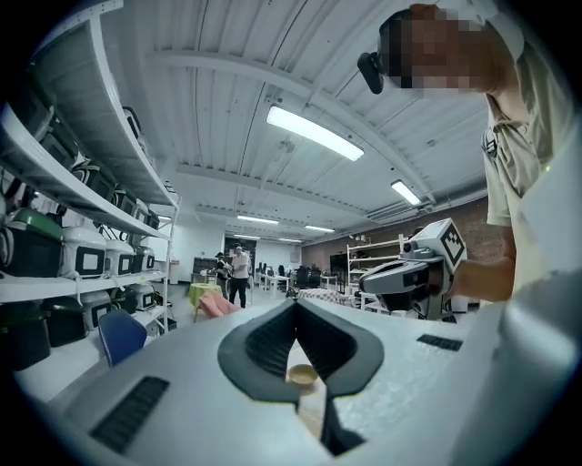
### checking depth order, point 366,257 or point 243,137 nearer the camera?
Point 243,137.

### Check: point 268,219 nearer than 6m to camera?
Yes.

### Which is further off, point 186,292 or point 351,114?
Point 186,292.

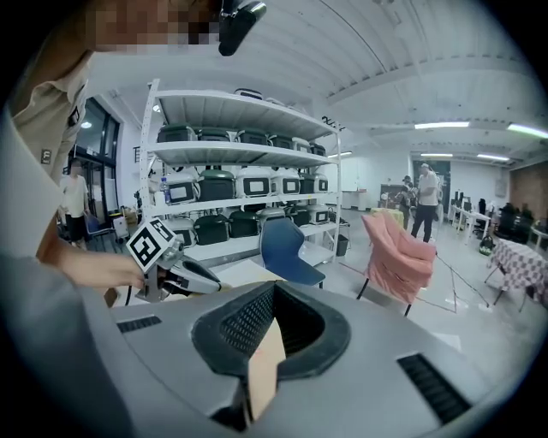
### checking depth order, point 360,230 or point 225,110 nearer the camera?
Point 225,110.

### Check: point 257,257 nearer than 1m to camera?
No.

### Which is further off, point 361,257 or point 211,255?
Point 361,257.

